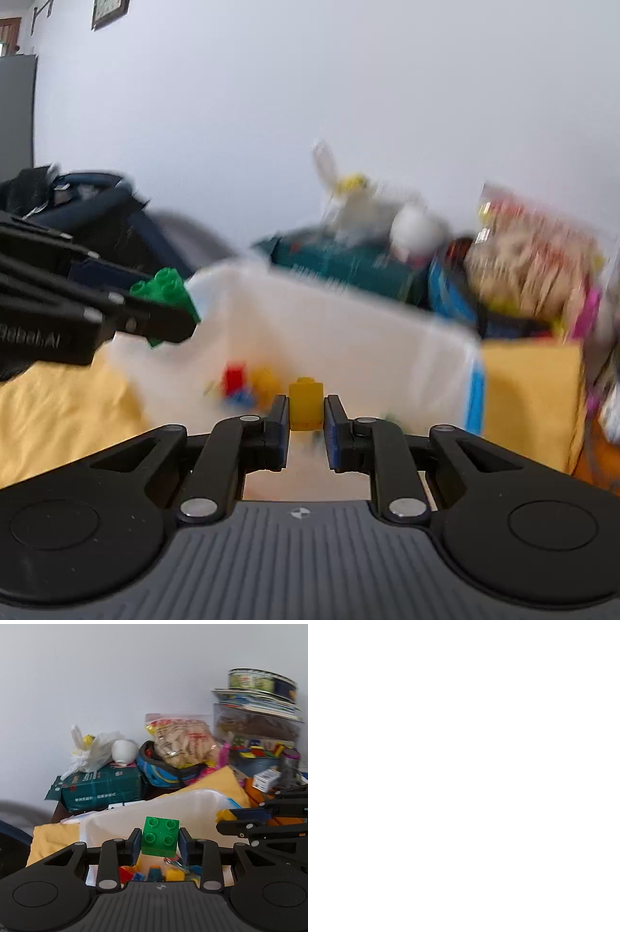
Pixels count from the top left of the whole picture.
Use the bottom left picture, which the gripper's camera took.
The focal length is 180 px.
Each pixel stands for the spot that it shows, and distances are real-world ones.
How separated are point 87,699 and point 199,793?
0.493 metres

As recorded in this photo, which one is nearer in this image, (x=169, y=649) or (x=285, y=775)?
(x=285, y=775)

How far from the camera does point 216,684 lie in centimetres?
61.1

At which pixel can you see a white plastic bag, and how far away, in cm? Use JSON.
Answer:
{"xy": [93, 752], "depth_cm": 50.5}

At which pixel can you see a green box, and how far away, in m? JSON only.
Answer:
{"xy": [103, 787], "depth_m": 0.504}

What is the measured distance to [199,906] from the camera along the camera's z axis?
4.6cm

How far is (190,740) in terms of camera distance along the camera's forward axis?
529 mm

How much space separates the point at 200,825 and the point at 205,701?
1.669 ft

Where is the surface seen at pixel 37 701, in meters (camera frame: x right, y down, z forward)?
(-0.416, -0.286, 0.492)

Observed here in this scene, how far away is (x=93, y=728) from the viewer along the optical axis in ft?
1.959

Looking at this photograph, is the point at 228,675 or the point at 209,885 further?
the point at 228,675

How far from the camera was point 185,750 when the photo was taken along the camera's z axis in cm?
52.0

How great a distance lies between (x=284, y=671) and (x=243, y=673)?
0.543 meters

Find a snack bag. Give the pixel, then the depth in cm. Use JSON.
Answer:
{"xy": [183, 740], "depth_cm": 53.5}

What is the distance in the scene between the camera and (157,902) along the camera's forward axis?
4.9cm

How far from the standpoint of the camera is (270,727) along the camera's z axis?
0.483m

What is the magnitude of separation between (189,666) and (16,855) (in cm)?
101.2

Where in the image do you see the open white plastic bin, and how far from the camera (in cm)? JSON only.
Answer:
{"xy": [198, 811], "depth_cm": 33.8}

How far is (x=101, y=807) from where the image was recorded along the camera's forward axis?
518 millimetres

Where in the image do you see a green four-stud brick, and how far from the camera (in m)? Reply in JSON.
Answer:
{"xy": [160, 836], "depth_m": 0.131}

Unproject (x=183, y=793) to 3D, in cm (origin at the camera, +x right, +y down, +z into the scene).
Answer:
(5.4, 2.8, 31.7)

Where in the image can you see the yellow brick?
[223,815]

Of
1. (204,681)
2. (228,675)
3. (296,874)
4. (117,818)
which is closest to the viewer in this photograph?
(296,874)
